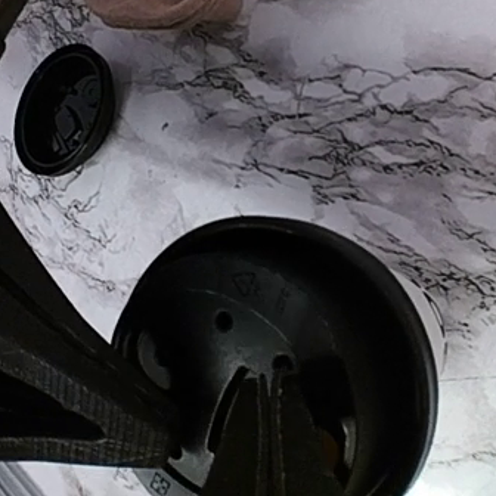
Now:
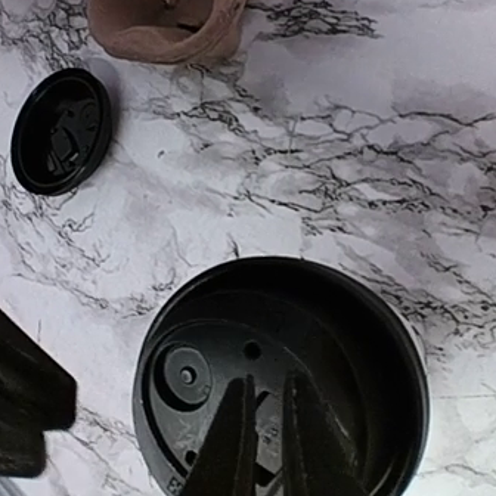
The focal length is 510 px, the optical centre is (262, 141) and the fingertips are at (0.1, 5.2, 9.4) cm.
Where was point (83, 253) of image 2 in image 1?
[89, 234]
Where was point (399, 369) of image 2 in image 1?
[403, 350]
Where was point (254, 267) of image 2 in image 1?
[240, 230]
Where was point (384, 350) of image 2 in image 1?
[386, 328]
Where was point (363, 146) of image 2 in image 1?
[376, 107]
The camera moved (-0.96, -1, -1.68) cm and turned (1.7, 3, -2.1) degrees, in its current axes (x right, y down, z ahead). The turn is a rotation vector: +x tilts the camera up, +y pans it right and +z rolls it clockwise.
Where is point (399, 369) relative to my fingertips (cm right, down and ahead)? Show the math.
Match in image 1: (403, 350)
Lens distortion: too large to triangulate
Depth by eye ≈ 11.2 cm
Right of the camera ≈ 3.3 cm
Down from the camera ≈ 5.5 cm
Offset = (right, down, depth) - fingertips = (3.3, 5.5, 11.2) - (0.1, 5.2, 9.4) = (3.2, 0.3, 1.8) cm
Would closing now pinch that exact spot? maybe
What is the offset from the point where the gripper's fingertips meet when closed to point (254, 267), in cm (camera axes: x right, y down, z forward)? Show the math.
Match in image 1: (240, 230)
Lens distortion: small
With the camera's turn undone = (240, 230) rotated by (-1.7, -3, 2.1) degrees = (209, 245)
Disparity in x = 209 - 254 = -45 px
Pixels from centre = 209 - 262 = -53 px
Depth = (focal length × move right - pixels from centre × move ahead) / disparity = (510 × (-0.96) - (-53) × (-1.68)) / (-45) = (-489.6 - 89.04) / (-45) = -578.64 / (-45) = 12.9 cm
Right of the camera = (x - centre x) × depth / focal length = (254 - 262) × 12.9 / 510 = -0.2 cm
Down from the camera = (y - centre y) × depth / focal length = (267 - 141) × 12.9 / 510 = 3.2 cm
Offset = (right, down, depth) - fingertips = (-0.2, 3.2, 12.9) - (0.1, 5.2, 9.4) = (-0.3, -2.0, 3.5) cm
Would closing now pinch that exact spot? no
